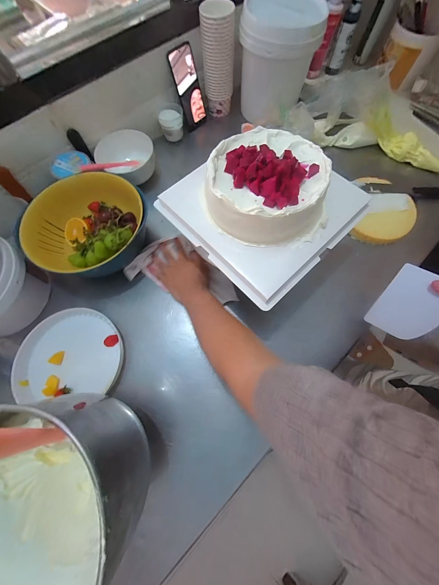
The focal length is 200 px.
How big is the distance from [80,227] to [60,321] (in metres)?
0.216

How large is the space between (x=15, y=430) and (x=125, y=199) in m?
0.465

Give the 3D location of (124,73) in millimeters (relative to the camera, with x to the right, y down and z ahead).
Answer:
(-223, -515, 465)

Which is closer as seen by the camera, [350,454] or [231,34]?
[350,454]

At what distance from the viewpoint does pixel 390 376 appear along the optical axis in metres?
0.633

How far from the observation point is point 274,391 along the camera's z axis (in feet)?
0.663

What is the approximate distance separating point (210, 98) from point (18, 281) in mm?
712

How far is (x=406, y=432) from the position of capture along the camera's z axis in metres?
0.131

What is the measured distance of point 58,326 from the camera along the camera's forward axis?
1.409ft

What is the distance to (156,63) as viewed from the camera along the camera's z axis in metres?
0.502

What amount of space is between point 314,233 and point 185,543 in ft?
1.797

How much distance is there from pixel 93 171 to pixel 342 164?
68.0 cm

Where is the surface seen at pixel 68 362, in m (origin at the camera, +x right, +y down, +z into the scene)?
(-0.311, 0.143, 0.408)

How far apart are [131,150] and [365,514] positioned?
2.463 feet

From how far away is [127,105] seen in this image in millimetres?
516

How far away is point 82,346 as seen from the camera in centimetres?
42.1

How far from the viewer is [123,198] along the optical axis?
478mm

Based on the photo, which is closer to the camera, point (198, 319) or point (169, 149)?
point (198, 319)

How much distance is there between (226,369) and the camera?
25.7 centimetres

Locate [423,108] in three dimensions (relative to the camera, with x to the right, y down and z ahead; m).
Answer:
(0.633, -0.570, 0.614)

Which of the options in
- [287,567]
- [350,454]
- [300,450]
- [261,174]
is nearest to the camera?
[350,454]

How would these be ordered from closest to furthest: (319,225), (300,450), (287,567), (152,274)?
(300,450) < (319,225) < (152,274) < (287,567)
